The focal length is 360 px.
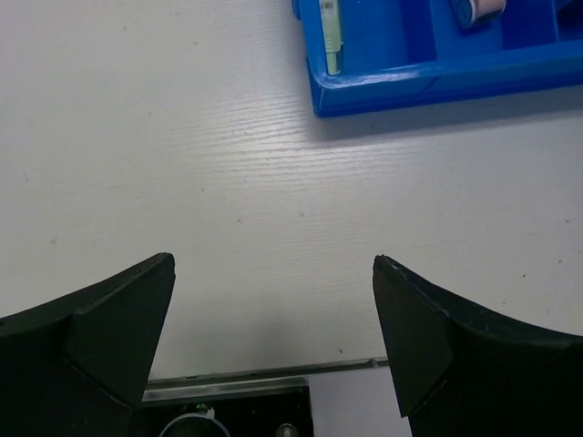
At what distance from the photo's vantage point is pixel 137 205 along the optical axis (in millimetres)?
318

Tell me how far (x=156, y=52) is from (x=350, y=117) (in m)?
0.182

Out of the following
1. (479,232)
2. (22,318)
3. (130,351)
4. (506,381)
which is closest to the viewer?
(506,381)

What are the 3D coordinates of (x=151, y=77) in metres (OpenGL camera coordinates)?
(-0.118, 0.128, -0.316)

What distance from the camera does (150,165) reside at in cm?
31.7

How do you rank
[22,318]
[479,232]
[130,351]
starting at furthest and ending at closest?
[479,232]
[130,351]
[22,318]

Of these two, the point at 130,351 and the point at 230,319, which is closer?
the point at 130,351

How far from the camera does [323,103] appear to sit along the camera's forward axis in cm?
27.8

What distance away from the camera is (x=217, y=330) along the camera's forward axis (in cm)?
31.7

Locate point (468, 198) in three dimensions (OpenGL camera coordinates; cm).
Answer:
(16.0, 2.0, -30.9)

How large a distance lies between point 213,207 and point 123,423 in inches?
8.77

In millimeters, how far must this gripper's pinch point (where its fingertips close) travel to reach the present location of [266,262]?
167

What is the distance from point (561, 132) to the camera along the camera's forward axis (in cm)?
30.5

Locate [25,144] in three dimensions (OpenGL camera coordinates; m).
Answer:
(-0.235, 0.071, -0.321)

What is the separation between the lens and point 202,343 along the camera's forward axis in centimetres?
31.8

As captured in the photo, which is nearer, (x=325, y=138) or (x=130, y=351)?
(x=130, y=351)

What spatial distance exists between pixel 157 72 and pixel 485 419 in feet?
1.108

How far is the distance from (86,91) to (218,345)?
0.257m

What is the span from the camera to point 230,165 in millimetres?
315

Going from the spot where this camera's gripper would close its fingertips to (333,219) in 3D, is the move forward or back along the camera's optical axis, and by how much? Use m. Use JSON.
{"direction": "forward", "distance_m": 0.163}

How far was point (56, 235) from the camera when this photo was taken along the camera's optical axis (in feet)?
1.054

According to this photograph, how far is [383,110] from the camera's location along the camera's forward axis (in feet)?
1.012

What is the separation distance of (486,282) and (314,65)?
234mm

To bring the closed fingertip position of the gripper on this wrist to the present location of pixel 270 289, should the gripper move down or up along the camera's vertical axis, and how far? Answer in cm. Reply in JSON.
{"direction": "down", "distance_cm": 4.2}

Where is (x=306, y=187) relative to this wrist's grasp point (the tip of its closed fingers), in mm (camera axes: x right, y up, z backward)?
(25, 47, -164)

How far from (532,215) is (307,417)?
0.863 feet

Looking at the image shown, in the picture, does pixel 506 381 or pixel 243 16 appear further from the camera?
pixel 243 16
